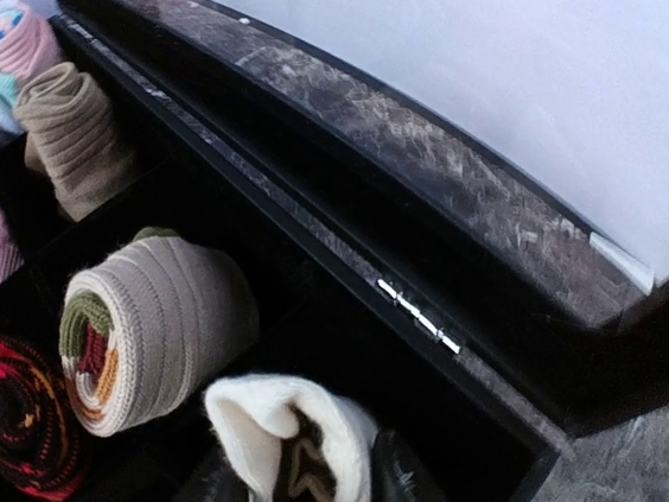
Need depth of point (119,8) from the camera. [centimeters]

Point (119,8) sits about 16.7 centimeters away.

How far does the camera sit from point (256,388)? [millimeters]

Maybe 81 millimeters.

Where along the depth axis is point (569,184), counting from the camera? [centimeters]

Point (569,184) sits about 24.4 centimeters away.

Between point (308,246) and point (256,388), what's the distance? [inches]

My estimate is 2.0 inches.

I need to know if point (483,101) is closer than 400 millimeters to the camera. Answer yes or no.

Yes

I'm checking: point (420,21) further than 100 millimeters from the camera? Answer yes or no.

Yes

